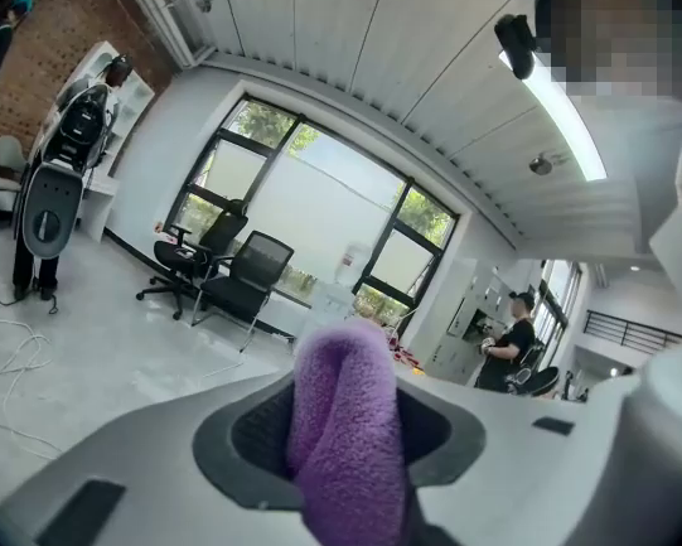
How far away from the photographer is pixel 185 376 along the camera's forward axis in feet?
2.88

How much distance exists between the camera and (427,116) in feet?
5.32

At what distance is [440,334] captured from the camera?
1.93 meters

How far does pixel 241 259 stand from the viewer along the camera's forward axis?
1.64 metres

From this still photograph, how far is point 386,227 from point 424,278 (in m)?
0.92

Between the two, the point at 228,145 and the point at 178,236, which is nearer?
the point at 178,236

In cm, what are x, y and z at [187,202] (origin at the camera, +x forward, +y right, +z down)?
(200.7, -201.7, -94.1)

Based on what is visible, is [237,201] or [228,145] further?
[228,145]

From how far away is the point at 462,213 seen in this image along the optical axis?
249.8 centimetres

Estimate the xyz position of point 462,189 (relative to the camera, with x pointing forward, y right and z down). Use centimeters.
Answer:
(218.5, 161.2, -111.1)

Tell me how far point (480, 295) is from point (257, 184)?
9.742 feet

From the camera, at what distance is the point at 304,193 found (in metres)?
2.25

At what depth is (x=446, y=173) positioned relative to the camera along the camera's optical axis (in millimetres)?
2088

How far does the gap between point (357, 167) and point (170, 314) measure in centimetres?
264.2

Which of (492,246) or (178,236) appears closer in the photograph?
(178,236)

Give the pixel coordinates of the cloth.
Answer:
(347,436)

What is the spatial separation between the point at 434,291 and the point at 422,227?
3.006ft

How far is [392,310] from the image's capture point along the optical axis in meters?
2.57
